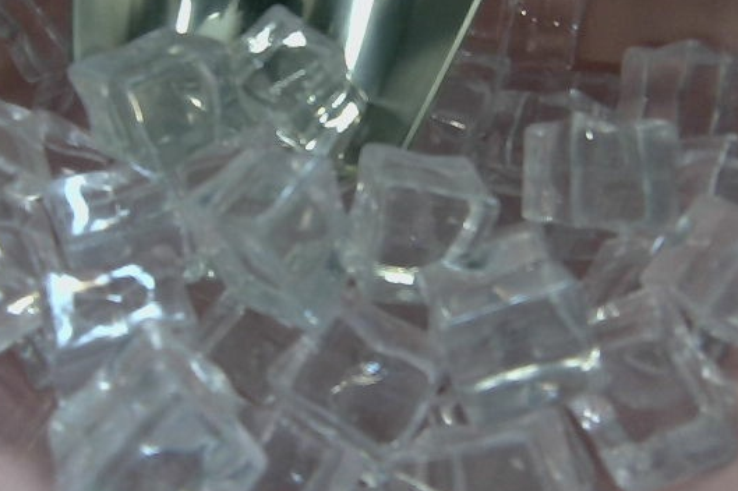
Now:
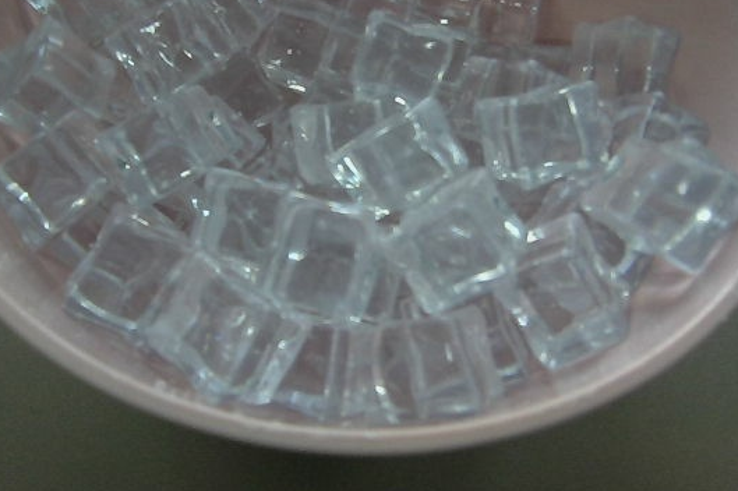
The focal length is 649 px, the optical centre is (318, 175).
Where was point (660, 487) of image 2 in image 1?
out of view
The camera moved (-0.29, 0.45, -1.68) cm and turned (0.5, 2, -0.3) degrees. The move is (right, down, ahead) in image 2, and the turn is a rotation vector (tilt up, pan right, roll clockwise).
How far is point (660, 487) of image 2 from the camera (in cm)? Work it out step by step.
Same point in image 1: out of view, so can't triangulate
Depth by eye ≈ 18.3 cm
